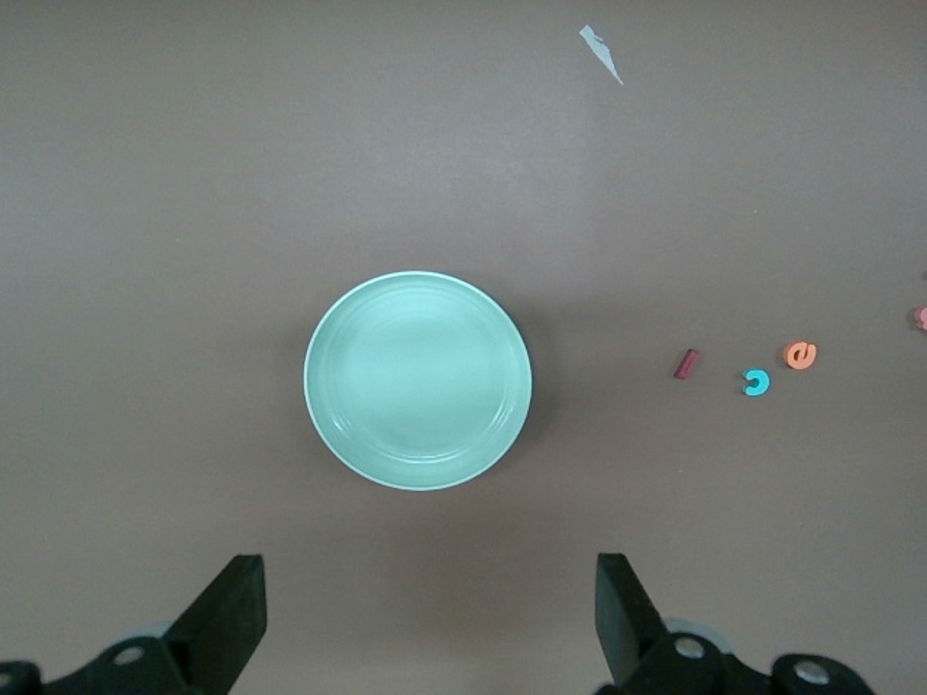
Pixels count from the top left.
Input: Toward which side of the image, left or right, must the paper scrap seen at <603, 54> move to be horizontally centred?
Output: Left
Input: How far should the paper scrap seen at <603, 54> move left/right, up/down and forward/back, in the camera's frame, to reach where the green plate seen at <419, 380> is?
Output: Left by 0.154 metres, down by 0.268 metres, forward by 0.053 metres
